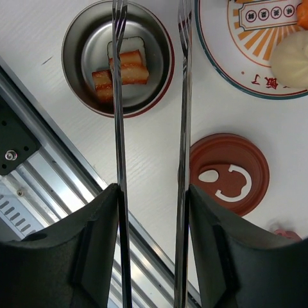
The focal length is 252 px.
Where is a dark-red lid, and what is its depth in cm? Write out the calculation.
Position in the image: (230, 174)
Endpoints: (194, 143), (265, 193)
Size in pixels = sqrt((265 - 194)^2 + (193 - 143)^2) = 87 px
Real size: about 11.2 cm
Distance from the camera = focal length * real size / size in pixels = 252 * 11.2 / 87 = 32.4 cm
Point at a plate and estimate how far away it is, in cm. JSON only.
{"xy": [230, 58], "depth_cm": 28.8}
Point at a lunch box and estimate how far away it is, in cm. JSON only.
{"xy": [92, 43], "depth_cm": 28.4}
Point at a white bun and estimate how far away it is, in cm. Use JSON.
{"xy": [300, 58], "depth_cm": 25.3}
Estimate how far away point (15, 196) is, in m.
0.343
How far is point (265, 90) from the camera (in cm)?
28.8
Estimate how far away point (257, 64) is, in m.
0.292
